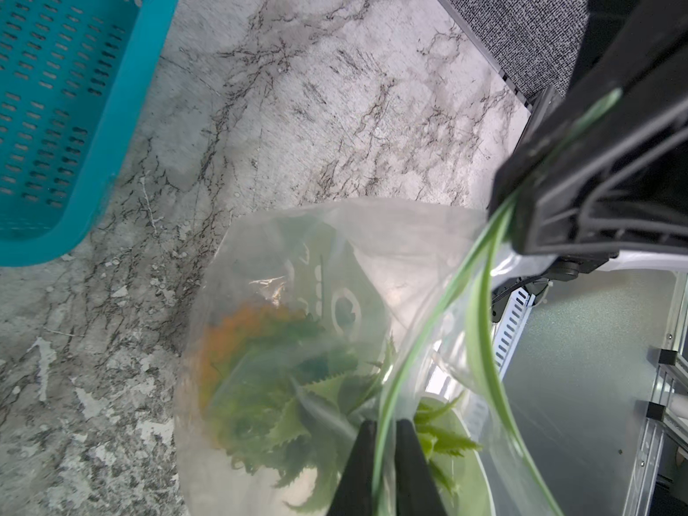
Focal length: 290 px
Is the teal basket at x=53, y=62 beyond where the jaws end up after a 170 mm advance along their pointing direction? Reply YES or NO.
Answer:
YES
Q: Based on the wrist camera image, which vertical direction must the end effector shift to point directly at the teal basket? Reply in plain English.
Answer:
Shift up.
I'm aiming for the teal basket: left or right from here? Reply in plain English.
Answer:
My answer: left.
